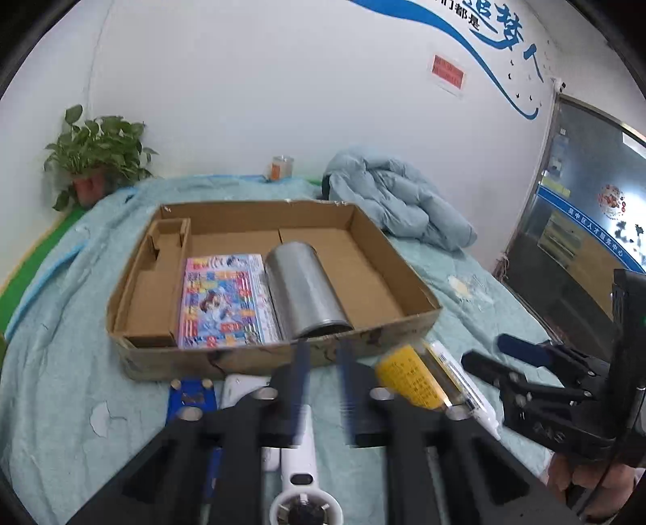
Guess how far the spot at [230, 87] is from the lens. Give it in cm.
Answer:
68.6 centimetres
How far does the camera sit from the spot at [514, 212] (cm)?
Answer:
176.1 centimetres
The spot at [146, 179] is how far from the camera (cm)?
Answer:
66.1 centimetres
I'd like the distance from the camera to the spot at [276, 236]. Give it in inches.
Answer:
21.3 inches
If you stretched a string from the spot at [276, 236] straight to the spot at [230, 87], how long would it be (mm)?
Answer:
700 millimetres
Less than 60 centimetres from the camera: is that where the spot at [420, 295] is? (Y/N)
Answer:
Y
